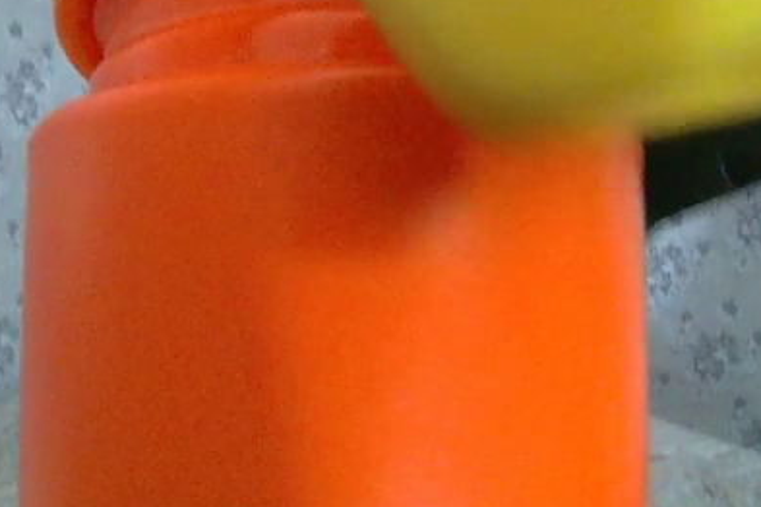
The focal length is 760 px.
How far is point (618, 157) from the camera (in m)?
0.06
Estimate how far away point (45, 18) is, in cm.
56.7
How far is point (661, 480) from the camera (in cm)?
55.4
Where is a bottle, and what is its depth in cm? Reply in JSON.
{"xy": [334, 405], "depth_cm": 4.7}
